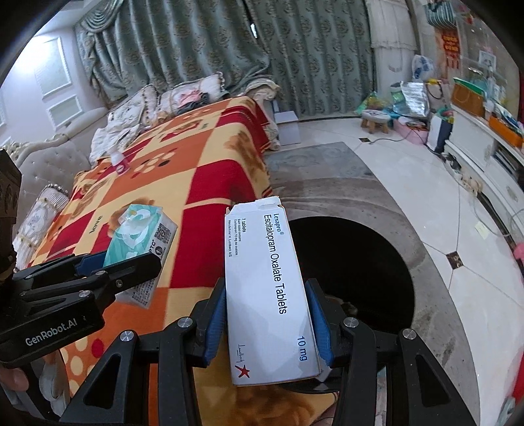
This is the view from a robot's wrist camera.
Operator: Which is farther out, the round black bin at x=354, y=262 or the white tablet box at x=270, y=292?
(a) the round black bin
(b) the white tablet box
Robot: a
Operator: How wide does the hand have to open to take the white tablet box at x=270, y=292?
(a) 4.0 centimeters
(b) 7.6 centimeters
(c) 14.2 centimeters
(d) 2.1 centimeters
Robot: a
